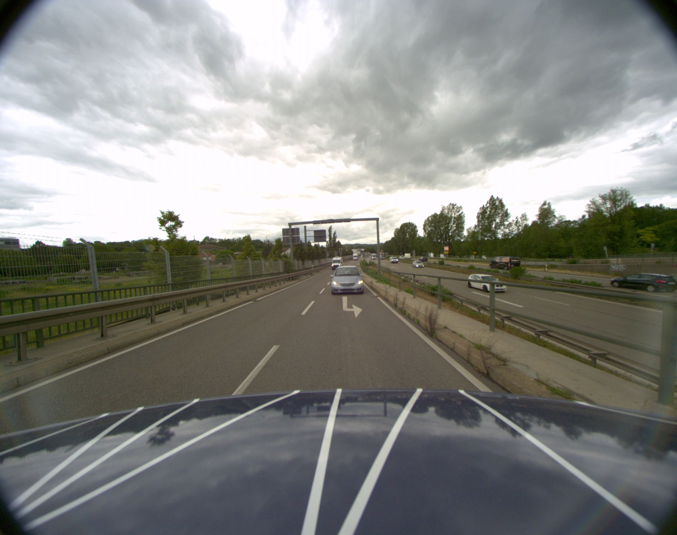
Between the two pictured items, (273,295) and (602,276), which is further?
(602,276)

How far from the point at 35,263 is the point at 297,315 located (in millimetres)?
6146

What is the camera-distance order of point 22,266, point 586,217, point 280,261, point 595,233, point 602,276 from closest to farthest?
point 22,266 < point 280,261 < point 602,276 < point 586,217 < point 595,233

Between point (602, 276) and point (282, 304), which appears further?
point (602, 276)

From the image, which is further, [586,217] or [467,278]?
[586,217]

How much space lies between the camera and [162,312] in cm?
799

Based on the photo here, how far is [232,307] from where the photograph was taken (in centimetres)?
994

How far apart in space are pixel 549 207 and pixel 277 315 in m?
71.1

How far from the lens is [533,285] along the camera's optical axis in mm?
23860

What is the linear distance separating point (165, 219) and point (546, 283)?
30554 mm

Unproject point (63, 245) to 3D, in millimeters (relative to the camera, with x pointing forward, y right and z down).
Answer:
(5562, -6469, -574)

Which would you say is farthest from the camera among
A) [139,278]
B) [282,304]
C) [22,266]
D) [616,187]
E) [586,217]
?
[586,217]

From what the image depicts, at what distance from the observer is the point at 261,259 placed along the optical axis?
18538 millimetres

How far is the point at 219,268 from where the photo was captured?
1195 centimetres

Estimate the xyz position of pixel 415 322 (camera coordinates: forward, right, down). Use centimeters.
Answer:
(628, 200, 137)

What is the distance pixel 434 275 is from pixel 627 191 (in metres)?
39.0

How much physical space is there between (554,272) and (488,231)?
40.4 m

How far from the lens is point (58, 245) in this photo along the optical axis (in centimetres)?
537

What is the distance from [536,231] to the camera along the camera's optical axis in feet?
185

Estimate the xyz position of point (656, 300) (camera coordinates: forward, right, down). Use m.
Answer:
(14.87, 19.81, 1.91)

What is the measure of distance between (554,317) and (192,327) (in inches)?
699

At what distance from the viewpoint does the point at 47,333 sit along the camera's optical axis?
4122mm

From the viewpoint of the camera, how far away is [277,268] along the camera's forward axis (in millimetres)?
22152
